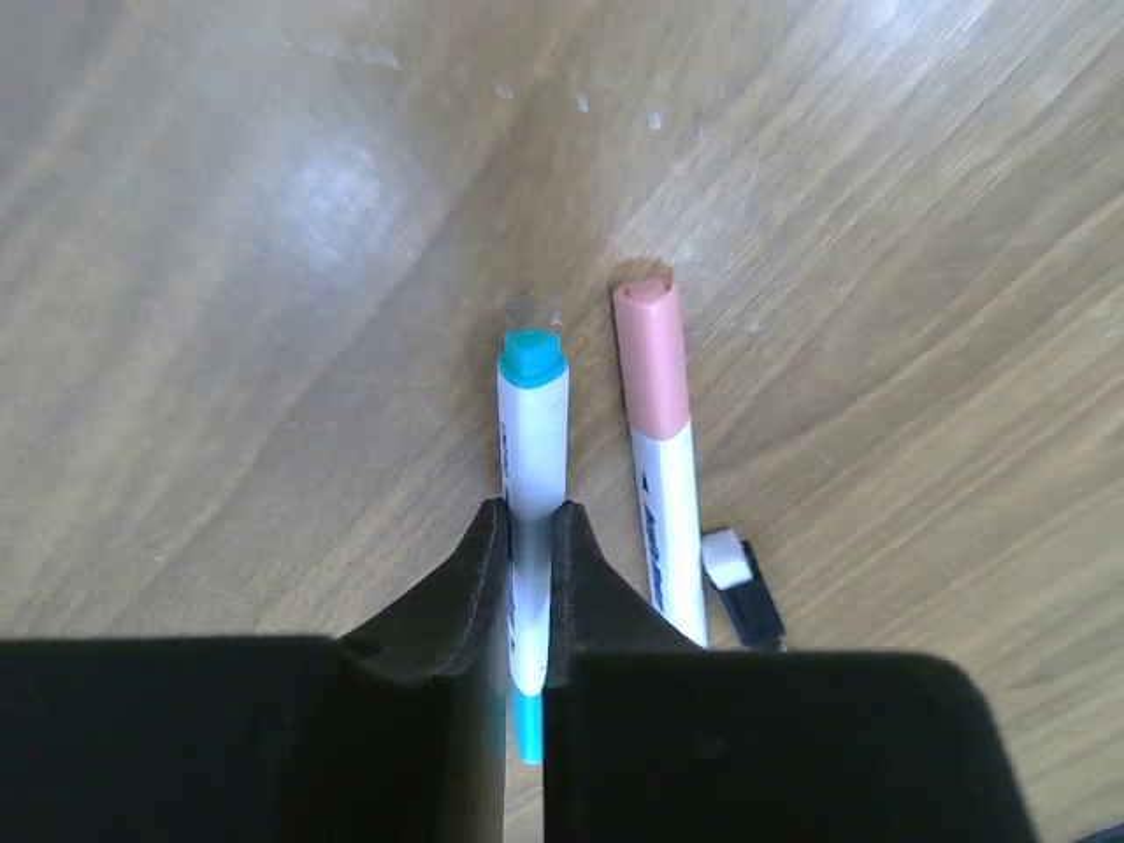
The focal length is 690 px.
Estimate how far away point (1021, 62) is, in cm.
11.4
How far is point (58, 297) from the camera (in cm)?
12.8
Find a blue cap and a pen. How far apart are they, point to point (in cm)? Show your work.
Blue cap: at (533, 360), depth ≈ 12.1 cm
Pen: at (645, 306), depth ≈ 12.5 cm
Offset in the image plane ≈ 2.3 cm
Depth offset = 12.5 - 12.1 = 0.4 cm
Straight-line distance = sqrt(offset in the image plane^2 + depth offset^2) = sqrt(2.3^2 + 0.4^2) = 2.3 cm
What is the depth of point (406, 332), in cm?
13.6
